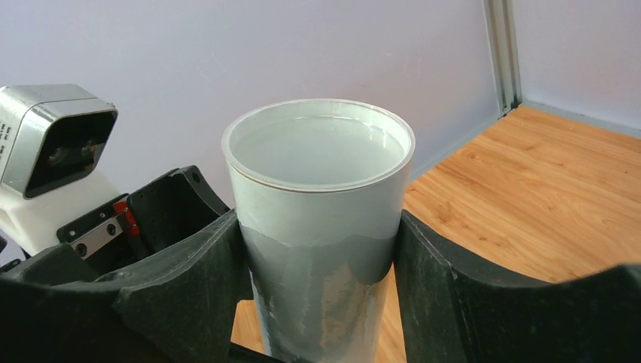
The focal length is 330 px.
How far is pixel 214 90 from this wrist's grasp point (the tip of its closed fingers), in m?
0.381

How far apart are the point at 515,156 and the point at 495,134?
0.077m

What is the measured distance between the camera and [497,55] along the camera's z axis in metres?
0.607

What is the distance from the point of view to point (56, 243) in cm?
14.4

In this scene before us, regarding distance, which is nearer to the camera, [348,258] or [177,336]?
[177,336]

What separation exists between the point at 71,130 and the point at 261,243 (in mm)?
101

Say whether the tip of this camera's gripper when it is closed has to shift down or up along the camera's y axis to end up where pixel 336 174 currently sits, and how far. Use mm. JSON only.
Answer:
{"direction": "up", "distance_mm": 20}

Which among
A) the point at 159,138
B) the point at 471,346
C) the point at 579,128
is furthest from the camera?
the point at 579,128

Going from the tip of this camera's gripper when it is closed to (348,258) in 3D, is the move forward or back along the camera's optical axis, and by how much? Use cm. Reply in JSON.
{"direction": "back", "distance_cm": 4.2}

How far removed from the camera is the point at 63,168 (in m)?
0.149

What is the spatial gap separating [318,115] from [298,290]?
0.221ft

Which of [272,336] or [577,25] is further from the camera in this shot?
[577,25]

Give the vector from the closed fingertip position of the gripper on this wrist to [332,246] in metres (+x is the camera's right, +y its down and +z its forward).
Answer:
(0.011, 0.003, -0.047)

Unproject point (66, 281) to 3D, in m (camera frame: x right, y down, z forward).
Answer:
(-0.088, 0.036, 0.112)

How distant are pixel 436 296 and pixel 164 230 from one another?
158 mm

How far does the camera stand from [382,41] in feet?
1.722

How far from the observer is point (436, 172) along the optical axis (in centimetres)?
59.5

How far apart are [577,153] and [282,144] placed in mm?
547

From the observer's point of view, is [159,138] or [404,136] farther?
[159,138]

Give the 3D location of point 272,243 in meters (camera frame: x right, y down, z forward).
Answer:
(-0.015, 0.021, 0.107)

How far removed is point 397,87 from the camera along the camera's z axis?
57.2cm

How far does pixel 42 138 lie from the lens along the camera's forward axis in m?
0.127

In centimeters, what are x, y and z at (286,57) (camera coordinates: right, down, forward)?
(-4.6, -18.2, 48.5)

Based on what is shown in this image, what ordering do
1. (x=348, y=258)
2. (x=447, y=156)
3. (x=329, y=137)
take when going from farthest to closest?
1. (x=447, y=156)
2. (x=329, y=137)
3. (x=348, y=258)

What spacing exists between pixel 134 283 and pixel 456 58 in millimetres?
643

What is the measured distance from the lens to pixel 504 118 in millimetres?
618

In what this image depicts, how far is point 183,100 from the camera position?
1.515 ft
